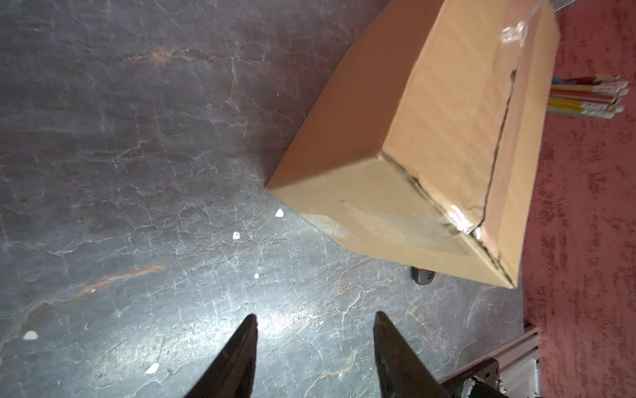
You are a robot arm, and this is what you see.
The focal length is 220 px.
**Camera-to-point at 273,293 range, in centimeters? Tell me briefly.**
Estimated at 23.4cm.

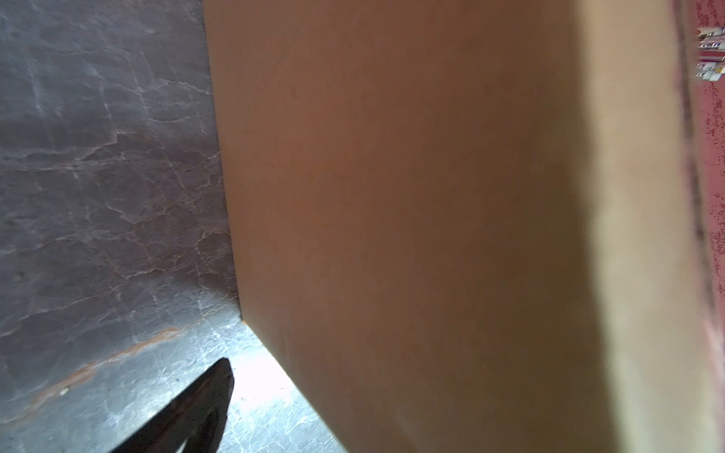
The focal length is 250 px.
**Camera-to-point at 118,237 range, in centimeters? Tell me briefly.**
Estimated at 12.3cm.

